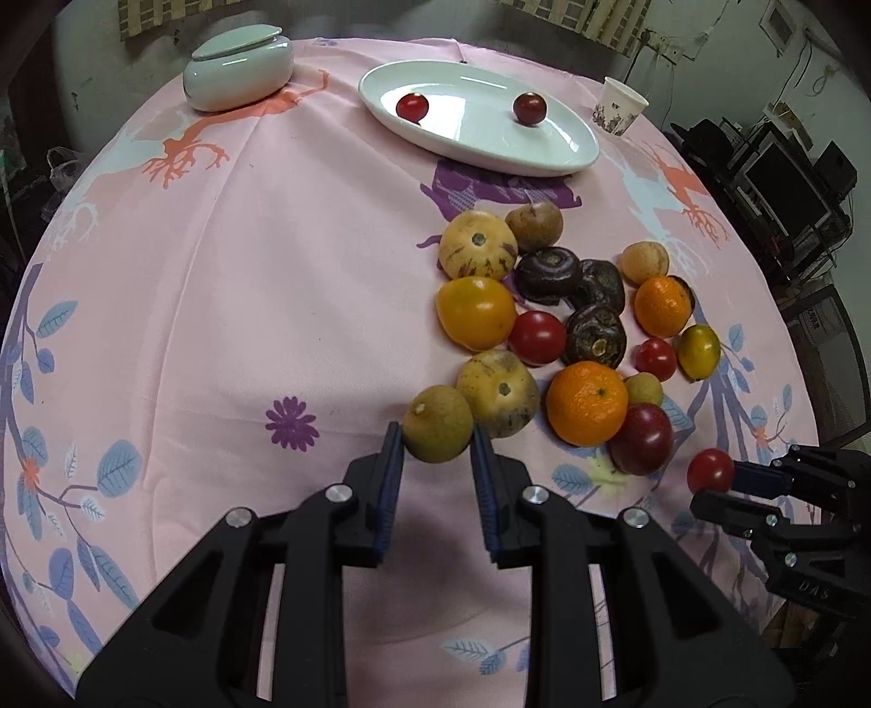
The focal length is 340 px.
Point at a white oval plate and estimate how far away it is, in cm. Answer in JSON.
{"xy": [556, 147], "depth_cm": 30.2}
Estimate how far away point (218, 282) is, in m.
0.166
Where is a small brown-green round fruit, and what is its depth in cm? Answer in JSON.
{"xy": [439, 423], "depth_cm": 11.1}
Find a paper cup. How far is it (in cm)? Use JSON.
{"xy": [619, 107], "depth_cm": 32.0}
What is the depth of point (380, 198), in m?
0.217
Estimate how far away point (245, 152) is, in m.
0.217
